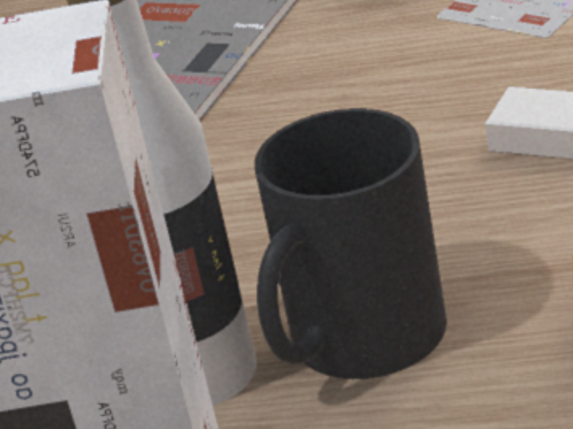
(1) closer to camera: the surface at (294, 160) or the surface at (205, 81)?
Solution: The surface at (294, 160)
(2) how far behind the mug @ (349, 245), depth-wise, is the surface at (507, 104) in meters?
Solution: 0.196 m
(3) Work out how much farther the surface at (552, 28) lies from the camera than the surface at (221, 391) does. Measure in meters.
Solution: 0.259 m
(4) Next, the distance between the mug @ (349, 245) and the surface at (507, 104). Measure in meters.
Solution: 0.234 m
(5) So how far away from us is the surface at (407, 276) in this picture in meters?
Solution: 0.809 m
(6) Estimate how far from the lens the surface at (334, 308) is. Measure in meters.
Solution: 0.811 m
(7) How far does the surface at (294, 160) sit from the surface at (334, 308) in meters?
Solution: 0.081 m
